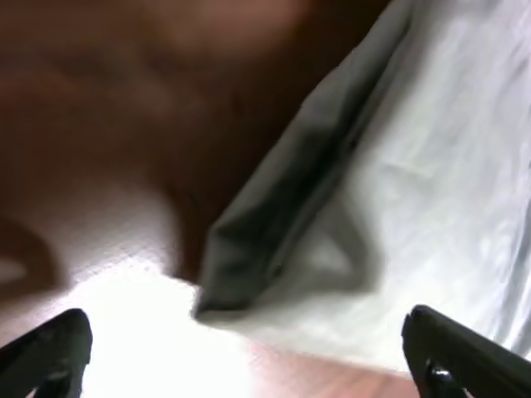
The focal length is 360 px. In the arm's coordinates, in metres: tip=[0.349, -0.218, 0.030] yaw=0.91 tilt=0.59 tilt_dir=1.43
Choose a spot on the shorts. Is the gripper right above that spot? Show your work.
Shorts: pixel (257, 271)
Going straight down, the gripper lands at: (190, 275)
Gap right in the image: about 0.024 m
Gap up in the image: about 0.000 m
Image right, in the arm's axes = (cos(yaw), sin(yaw)) = (cos(0.91), sin(0.91)) = (0.614, 0.790)
Image up, in the arm's axes = (-sin(yaw), cos(yaw)) = (-0.790, 0.614)
Move = gap right * image right + gap up * image up = 0.024 * (0.614, 0.790) + 0.000 * (-0.790, 0.614) = (0.015, 0.019) m
Target = tip + move = (0.349, -0.218) + (0.015, 0.019) = (0.364, -0.199) m
Distance to move = sqrt(0.015^2 + 0.019^2) = 0.024 m
Lined up (within 0.02 m)? 0.024 >= 0.02, so no
